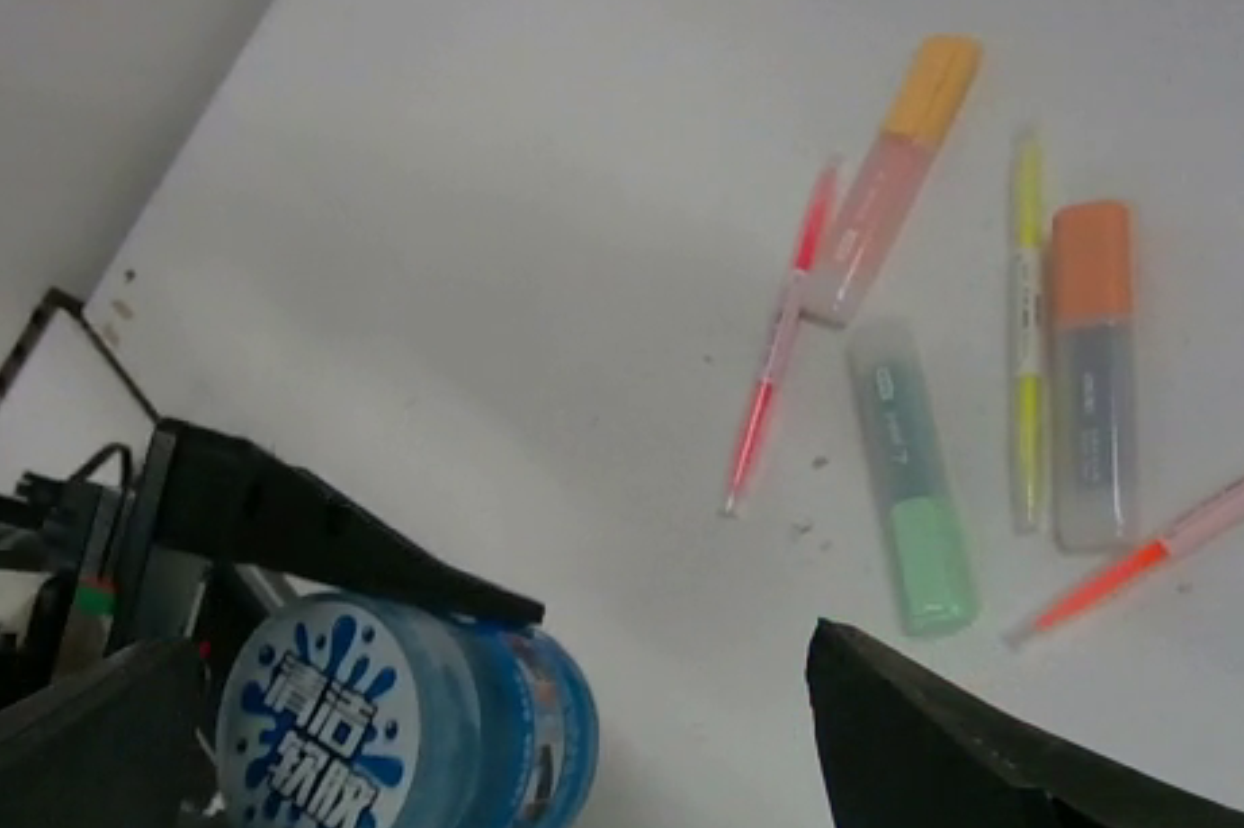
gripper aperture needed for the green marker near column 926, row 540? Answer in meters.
0.024 m.
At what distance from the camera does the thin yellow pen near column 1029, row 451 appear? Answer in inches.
14.1 in.
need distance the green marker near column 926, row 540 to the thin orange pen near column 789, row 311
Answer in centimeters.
11.1 cm.
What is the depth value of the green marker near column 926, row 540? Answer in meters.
0.362 m.
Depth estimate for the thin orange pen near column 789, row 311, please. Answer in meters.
0.420 m.
